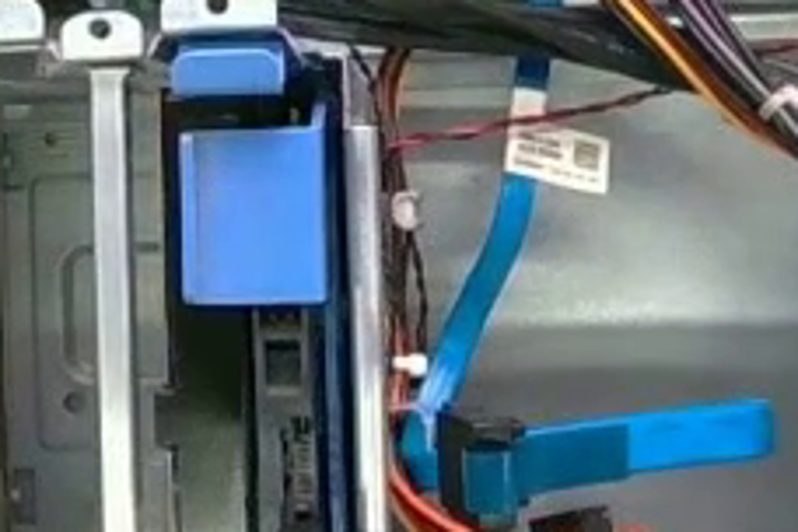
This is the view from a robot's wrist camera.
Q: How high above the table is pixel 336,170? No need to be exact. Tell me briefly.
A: It's 15cm up.
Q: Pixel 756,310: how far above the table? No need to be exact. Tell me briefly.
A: It's 0cm up.
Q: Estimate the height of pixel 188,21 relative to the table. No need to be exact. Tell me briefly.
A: It's 16cm up.
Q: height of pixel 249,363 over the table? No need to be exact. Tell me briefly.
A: It's 15cm up.
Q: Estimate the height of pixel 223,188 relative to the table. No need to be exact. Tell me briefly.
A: Its height is 16cm.
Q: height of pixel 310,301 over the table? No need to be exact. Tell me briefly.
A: It's 16cm up.
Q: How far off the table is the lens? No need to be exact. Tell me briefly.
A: It's 37cm up.
